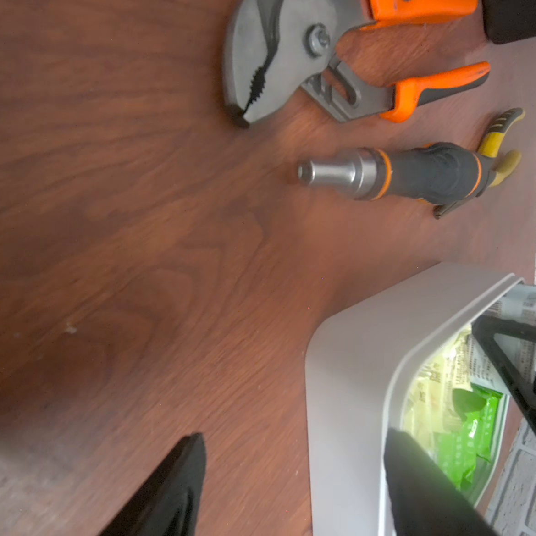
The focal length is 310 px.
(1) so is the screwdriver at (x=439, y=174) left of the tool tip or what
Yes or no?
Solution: no
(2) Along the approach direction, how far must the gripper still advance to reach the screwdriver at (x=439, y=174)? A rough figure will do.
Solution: Estimated 5 in.
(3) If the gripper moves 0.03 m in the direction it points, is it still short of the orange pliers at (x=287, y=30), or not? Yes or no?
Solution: yes
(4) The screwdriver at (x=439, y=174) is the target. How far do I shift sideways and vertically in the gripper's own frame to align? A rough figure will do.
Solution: It's 3 in to the right and 2 in up in the gripper's frame.
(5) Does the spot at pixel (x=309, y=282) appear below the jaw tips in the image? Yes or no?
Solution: No.
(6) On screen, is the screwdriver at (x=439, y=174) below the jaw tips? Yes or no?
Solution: No.
